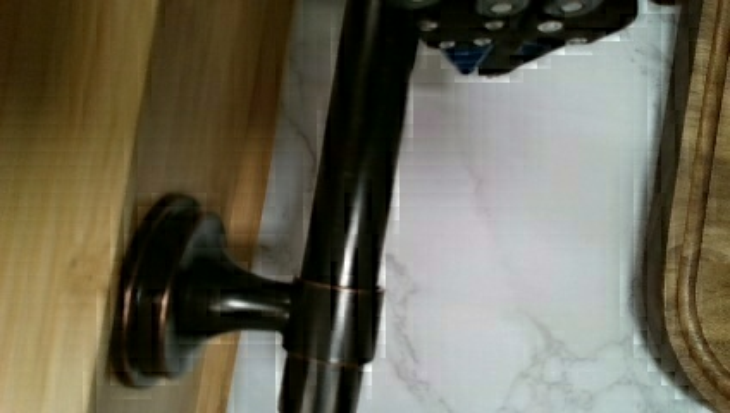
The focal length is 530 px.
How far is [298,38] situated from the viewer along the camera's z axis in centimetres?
23.6

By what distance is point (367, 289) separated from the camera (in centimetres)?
13.2

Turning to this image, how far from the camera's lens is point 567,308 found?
239 mm

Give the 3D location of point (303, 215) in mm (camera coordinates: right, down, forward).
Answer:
(-31, 7, 234)

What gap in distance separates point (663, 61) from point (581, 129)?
50 millimetres

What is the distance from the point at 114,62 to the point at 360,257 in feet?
0.224

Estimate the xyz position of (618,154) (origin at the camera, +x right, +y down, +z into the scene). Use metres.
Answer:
(0.111, -0.021, 0.242)

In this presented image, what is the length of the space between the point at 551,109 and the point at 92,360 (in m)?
0.207

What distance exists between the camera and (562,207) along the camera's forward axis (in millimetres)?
240

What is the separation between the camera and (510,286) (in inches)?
9.39

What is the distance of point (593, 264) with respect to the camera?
0.786 feet

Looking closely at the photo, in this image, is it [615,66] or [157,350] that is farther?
[615,66]

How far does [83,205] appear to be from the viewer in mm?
104

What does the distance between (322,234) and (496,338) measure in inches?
5.36

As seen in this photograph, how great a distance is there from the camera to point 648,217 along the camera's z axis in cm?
24.0

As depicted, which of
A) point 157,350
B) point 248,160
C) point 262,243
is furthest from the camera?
point 262,243

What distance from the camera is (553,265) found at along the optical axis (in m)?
0.239

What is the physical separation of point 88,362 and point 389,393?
0.156 m

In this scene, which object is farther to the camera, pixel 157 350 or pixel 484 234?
pixel 484 234

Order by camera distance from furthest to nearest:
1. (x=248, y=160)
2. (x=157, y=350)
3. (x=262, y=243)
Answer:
(x=262, y=243) → (x=248, y=160) → (x=157, y=350)

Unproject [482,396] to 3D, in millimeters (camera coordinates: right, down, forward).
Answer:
(49, 87, 237)

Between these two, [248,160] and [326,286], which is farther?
[248,160]

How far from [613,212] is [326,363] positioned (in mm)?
167
